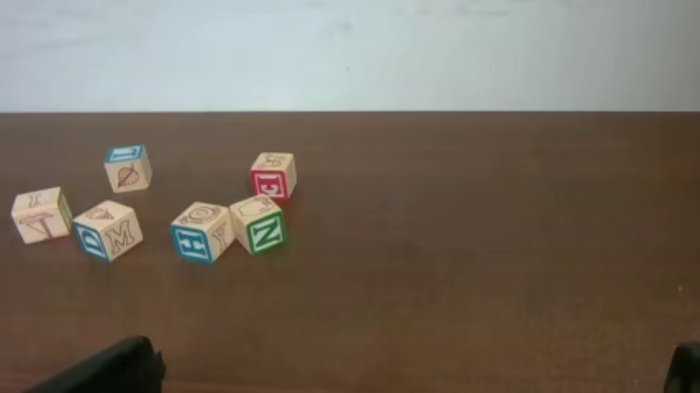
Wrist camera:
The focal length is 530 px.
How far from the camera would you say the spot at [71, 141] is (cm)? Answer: Roughly 61 cm from the viewpoint.
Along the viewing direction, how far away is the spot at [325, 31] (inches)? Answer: Looks like 23 in.
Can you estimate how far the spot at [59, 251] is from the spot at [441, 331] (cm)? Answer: About 30 cm apart.
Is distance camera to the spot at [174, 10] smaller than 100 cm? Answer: Yes
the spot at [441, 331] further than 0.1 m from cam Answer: Yes
